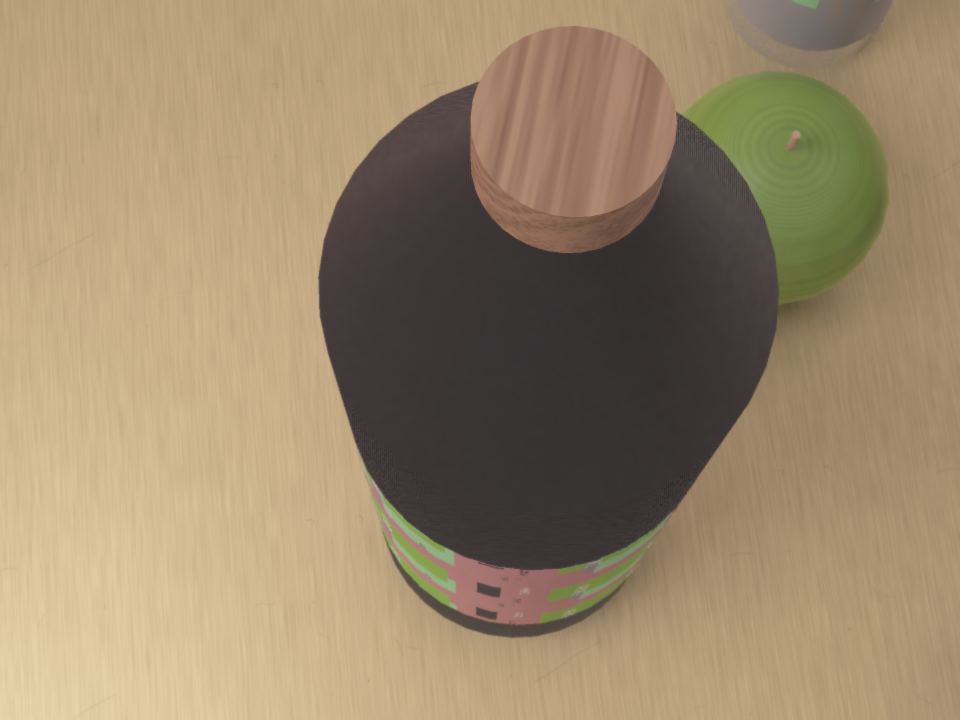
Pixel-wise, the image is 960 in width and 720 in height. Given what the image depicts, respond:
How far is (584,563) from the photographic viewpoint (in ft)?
1.254

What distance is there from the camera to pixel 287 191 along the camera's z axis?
1.871ft

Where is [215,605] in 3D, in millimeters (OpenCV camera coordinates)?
(-85, 78, 534)

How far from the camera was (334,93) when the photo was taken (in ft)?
1.903

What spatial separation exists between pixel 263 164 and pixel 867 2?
0.208 m

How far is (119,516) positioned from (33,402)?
0.049 m

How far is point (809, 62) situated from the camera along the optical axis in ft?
1.897

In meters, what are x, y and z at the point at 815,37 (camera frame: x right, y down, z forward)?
(0.112, -0.108, 0.559)

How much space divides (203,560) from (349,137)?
0.153m

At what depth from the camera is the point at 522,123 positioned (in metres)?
0.242

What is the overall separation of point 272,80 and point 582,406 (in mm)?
326

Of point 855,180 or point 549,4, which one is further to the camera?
point 549,4

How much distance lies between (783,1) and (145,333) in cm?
23.7

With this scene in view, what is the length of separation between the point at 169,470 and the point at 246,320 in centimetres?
5.6

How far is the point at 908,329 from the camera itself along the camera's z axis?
22.01 inches

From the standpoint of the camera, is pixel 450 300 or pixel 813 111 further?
pixel 813 111

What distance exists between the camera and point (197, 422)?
0.549m

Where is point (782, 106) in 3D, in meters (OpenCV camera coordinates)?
(0.092, -0.077, 0.507)

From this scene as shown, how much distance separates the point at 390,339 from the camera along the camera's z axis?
29.5cm

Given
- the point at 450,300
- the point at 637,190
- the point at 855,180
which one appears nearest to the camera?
the point at 637,190

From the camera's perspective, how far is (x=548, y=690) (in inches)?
20.76

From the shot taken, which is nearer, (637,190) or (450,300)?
(637,190)

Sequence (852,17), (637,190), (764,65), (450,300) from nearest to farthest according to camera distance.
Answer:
(637,190) → (450,300) → (852,17) → (764,65)
